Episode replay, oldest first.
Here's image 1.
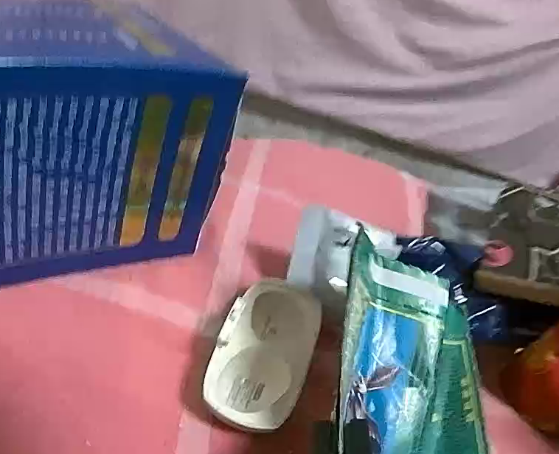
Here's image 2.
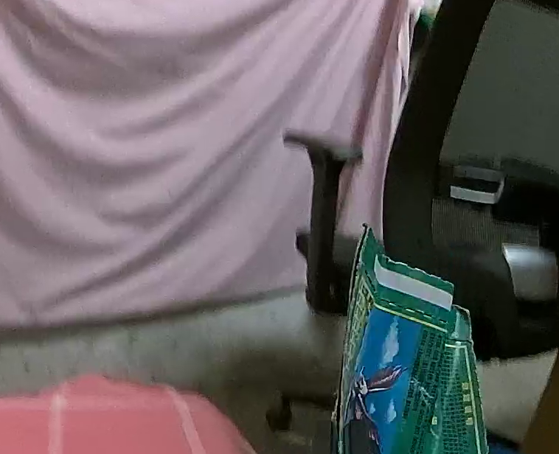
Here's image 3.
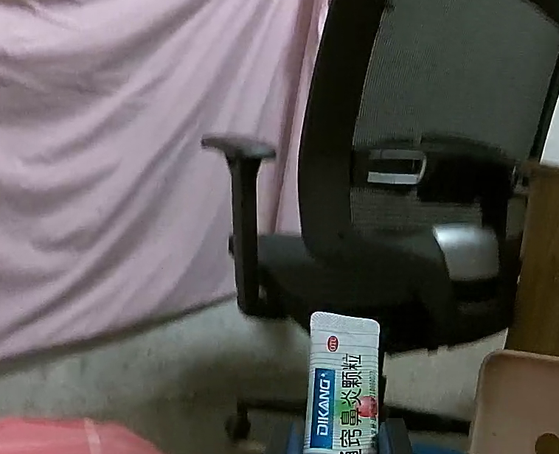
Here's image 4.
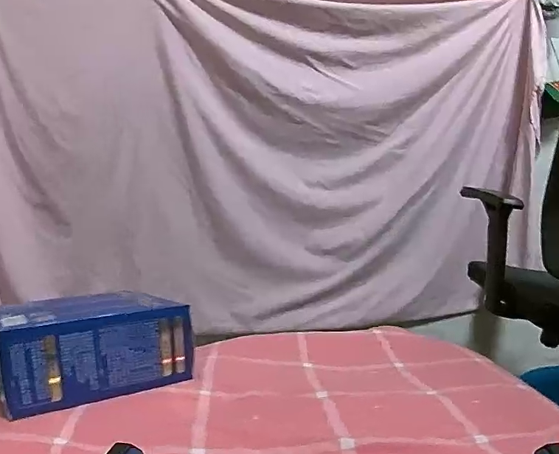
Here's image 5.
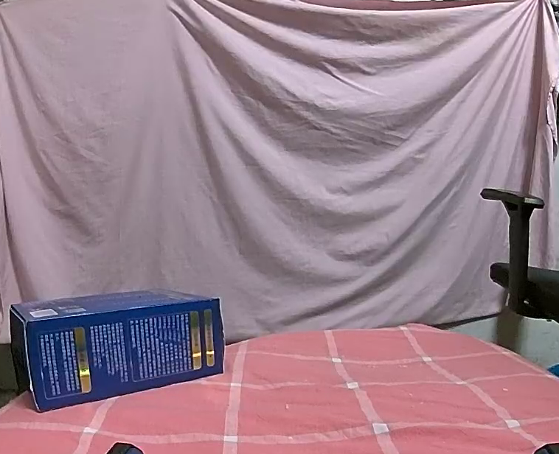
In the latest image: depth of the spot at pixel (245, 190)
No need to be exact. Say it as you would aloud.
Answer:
One hundred thirty-two centimetres.
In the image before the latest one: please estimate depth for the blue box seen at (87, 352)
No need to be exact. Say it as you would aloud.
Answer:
Thirty-four centimetres.
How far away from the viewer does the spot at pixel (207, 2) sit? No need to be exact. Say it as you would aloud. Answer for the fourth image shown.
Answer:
One hundred twenty-six centimetres.
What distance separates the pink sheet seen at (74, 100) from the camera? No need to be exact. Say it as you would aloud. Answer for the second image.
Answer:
Ninety-four centimetres.
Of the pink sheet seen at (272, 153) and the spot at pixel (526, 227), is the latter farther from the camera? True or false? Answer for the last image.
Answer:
False.
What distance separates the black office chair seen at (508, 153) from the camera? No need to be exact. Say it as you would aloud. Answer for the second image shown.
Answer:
Fifty-eight centimetres.
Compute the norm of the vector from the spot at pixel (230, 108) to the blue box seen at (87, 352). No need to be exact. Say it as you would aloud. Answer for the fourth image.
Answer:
One hundred five centimetres.
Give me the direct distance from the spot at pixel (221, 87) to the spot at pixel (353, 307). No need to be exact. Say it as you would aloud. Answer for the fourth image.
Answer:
Seventy-eight centimetres.
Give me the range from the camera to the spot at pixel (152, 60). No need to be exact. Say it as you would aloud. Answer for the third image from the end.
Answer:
Ninety-nine centimetres.
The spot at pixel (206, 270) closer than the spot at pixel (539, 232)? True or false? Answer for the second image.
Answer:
False.
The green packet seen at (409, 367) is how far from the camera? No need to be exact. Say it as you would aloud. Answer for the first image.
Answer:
Thirteen centimetres.
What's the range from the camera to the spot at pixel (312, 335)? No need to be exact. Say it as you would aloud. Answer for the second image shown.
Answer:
One hundred twenty-nine centimetres.
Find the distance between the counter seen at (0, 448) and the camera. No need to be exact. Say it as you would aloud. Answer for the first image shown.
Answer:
Ten centimetres.
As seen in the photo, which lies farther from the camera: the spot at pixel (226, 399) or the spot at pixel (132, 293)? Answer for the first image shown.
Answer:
The spot at pixel (132, 293).
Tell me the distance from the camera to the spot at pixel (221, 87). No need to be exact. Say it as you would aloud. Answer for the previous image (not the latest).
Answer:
One hundred twenty-nine centimetres.
